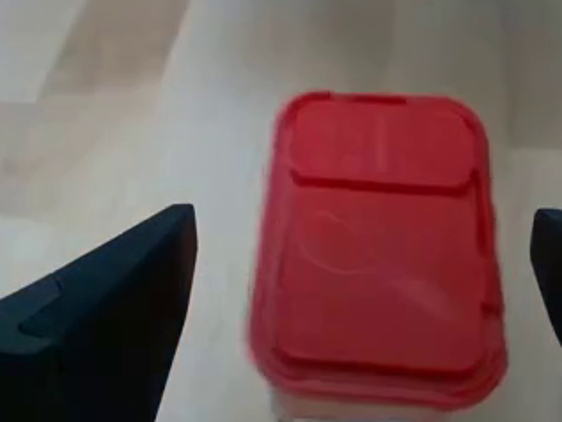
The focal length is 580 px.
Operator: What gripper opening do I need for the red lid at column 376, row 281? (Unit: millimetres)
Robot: Approx. 45 mm.
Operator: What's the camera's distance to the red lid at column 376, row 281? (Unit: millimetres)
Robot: Approx. 107 mm.
